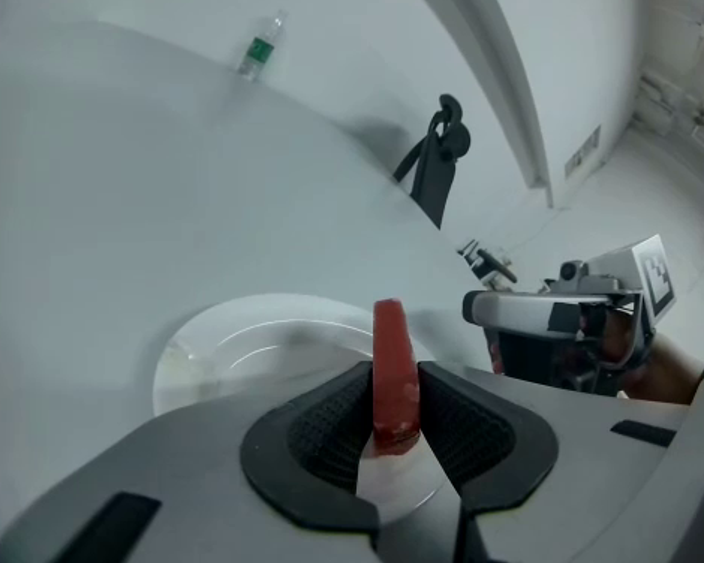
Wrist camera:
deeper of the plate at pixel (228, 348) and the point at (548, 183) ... point at (548, 183)
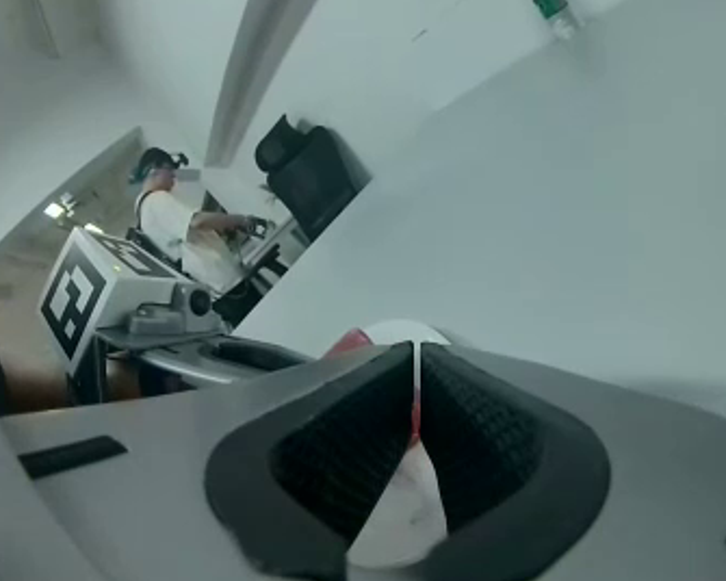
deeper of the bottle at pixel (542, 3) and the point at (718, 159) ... bottle at pixel (542, 3)
